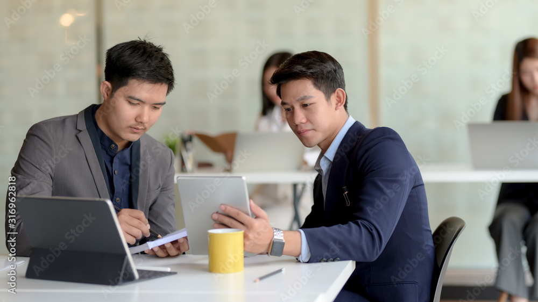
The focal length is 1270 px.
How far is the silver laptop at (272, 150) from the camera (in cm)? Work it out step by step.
Edges: (233, 152), (304, 151)
True span ≈ 29.2 cm
Span in the image = √((304 - 233)² + (152 - 151)²) = 71 px
Depth = focal length × true span / span in the image = 1270 × 29.2 / 71 = 522.3 cm
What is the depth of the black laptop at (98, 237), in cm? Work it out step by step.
Edges: (26, 269), (176, 272)
True span ≈ 33.7 cm
Span in the image = √((176 - 26)² + (272 - 269)²) = 150 px
Depth = focal length × true span / span in the image = 1270 × 33.7 / 150 = 285.3 cm
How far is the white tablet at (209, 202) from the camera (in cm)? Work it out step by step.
Edges: (207, 176), (207, 255)
True span ≈ 18.6 cm
Span in the image = 255 - 176 = 79 px
Depth = focal length × true span / span in the image = 1270 × 18.6 / 79 = 299.0 cm
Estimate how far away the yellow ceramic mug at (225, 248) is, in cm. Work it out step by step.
Edges: (225, 228), (225, 273)
True span ≈ 10.4 cm
Span in the image = 273 - 228 = 45 px
Depth = focal length × true span / span in the image = 1270 × 10.4 / 45 = 293.5 cm
